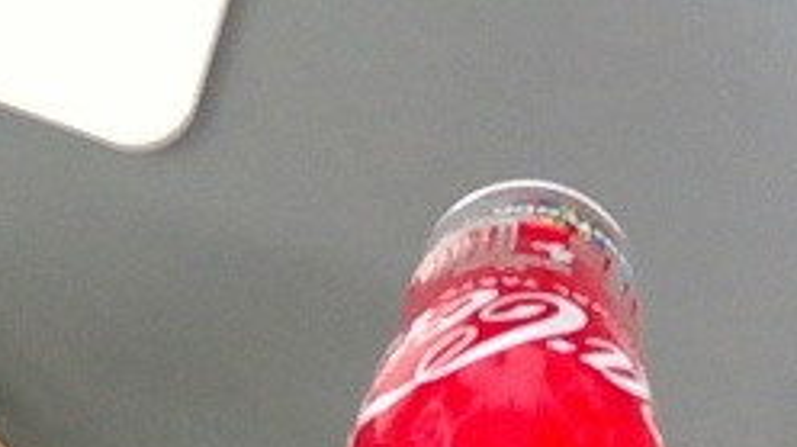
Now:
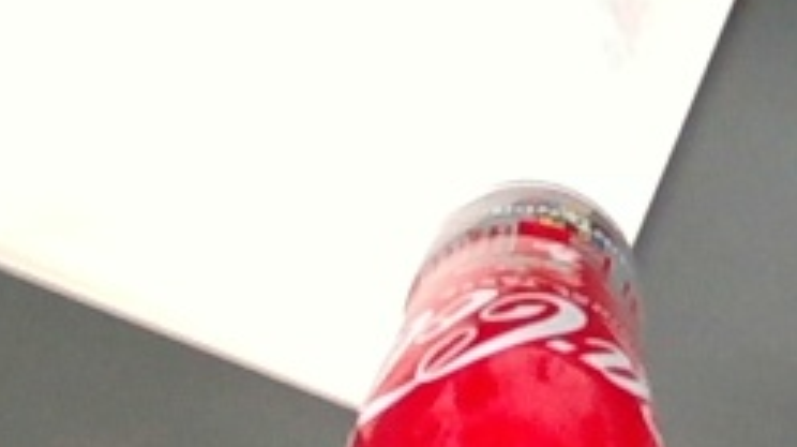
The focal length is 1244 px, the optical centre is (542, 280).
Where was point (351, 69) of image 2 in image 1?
out of view
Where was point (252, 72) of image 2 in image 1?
out of view
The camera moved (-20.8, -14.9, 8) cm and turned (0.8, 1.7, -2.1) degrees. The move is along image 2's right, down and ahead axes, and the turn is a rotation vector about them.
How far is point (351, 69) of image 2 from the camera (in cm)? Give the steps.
Match in image 1: out of view, so can't triangulate
Estimated depth ≈ 54.4 cm
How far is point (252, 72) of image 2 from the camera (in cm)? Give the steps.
Match in image 1: out of view, so can't triangulate
Estimated depth ≈ 54.5 cm
